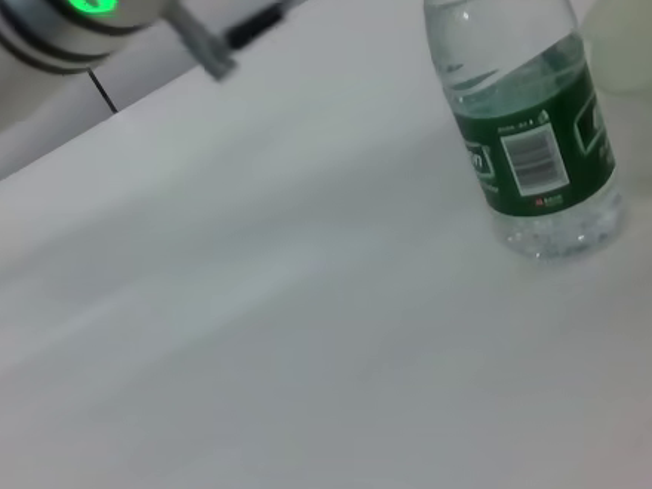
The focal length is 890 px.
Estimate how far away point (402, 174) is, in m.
0.54
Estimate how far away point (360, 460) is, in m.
0.36
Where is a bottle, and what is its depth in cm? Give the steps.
Location: (504, 43)
Edge pixels: (442, 84), (582, 46)
Apparent size = √((582 - 442)² + (84 - 46)²) = 145 px
Actual size ≈ 5.7 cm
Distance = focal length × actual size / apparent size = 890 × 5.7 / 145 = 35.0 cm
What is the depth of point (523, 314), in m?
0.39
